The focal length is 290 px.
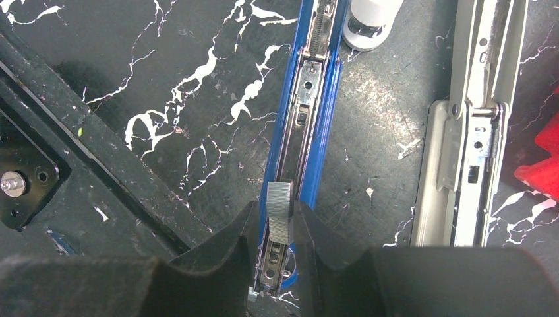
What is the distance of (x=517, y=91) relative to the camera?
6.28 inches

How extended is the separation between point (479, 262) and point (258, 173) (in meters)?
0.156

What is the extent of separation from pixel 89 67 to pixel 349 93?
17.8 centimetres

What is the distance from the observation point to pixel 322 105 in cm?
15.4

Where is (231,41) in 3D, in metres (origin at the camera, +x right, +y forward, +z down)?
(-0.031, 0.179, -0.075)

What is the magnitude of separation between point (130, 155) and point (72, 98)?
0.209ft

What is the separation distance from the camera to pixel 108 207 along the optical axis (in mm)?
215

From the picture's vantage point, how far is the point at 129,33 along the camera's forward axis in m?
0.189

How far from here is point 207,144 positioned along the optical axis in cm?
19.1

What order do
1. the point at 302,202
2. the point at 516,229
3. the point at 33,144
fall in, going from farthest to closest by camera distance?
1. the point at 33,144
2. the point at 516,229
3. the point at 302,202

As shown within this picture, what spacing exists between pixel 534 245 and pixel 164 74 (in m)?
0.254

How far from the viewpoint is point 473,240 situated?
15.0cm

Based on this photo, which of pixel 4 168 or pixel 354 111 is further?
pixel 4 168

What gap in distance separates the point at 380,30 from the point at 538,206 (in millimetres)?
138

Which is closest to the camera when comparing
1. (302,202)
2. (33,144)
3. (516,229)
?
(302,202)

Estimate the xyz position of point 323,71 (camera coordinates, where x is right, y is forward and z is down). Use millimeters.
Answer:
(23, 148, -46)

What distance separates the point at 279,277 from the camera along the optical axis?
6.48 inches

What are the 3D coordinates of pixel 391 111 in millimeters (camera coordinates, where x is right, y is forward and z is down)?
(67, 171, -30)

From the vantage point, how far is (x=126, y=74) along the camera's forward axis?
0.193 m

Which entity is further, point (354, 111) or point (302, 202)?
point (354, 111)

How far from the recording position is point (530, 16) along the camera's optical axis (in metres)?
0.153

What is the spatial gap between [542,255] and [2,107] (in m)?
0.378

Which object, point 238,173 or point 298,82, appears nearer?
point 298,82
